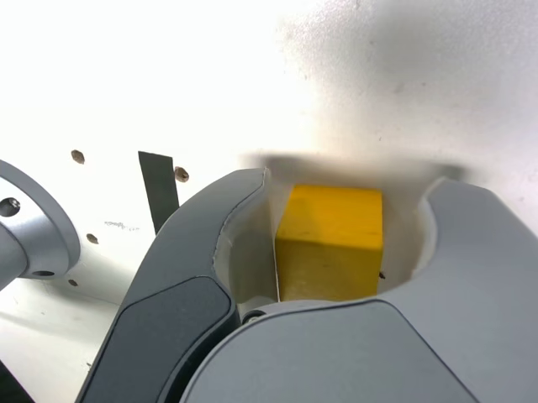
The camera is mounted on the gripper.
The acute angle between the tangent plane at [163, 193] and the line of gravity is 90°.
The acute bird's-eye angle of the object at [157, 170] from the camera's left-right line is 89°.
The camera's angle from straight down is 38°.
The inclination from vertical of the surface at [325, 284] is 86°.
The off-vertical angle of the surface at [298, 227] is 2°.
